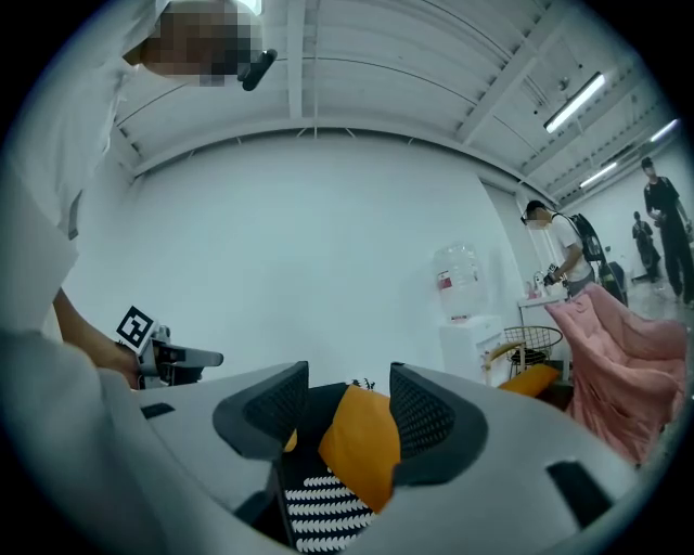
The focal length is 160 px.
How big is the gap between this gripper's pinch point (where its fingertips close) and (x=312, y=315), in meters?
0.85

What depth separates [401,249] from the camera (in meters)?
1.11

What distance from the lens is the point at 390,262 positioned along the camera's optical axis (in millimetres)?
1068

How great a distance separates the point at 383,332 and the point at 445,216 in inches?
44.71

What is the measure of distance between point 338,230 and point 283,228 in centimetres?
37.0

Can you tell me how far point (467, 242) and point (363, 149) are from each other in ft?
4.30

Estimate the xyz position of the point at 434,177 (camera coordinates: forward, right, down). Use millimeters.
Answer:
(1390, 866, -1078)

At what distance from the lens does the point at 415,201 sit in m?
1.25

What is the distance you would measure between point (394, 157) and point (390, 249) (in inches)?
41.87

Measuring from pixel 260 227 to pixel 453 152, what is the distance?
2.53 m

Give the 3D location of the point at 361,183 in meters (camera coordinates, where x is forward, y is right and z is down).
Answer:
(1.204, 0.102, -0.803)

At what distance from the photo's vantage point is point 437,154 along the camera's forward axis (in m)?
1.53

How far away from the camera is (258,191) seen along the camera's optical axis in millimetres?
1060

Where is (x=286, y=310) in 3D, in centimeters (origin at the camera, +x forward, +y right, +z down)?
(90.4, -35.7, 15.8)

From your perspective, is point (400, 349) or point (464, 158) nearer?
point (400, 349)

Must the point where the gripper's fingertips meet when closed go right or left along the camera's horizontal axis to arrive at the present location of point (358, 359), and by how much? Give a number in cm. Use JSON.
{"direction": "right", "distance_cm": 6.1}

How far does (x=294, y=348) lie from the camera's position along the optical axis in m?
0.86

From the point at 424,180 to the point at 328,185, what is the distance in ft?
3.07

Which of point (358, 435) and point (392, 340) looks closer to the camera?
point (358, 435)

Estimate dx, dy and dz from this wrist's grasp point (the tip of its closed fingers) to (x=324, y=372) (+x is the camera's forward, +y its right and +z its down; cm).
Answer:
(74.4, -12.9, 44.7)

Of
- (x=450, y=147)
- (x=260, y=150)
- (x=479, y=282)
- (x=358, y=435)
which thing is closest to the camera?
(x=358, y=435)

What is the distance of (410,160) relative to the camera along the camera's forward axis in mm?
1394

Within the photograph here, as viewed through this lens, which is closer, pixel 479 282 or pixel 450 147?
pixel 479 282

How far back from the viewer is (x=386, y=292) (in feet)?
3.33

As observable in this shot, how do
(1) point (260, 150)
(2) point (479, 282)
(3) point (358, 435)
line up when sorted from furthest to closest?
(1) point (260, 150) → (2) point (479, 282) → (3) point (358, 435)

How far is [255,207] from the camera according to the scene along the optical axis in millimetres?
1025

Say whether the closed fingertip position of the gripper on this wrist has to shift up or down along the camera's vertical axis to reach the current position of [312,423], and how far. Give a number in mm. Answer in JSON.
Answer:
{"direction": "down", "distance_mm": 638}
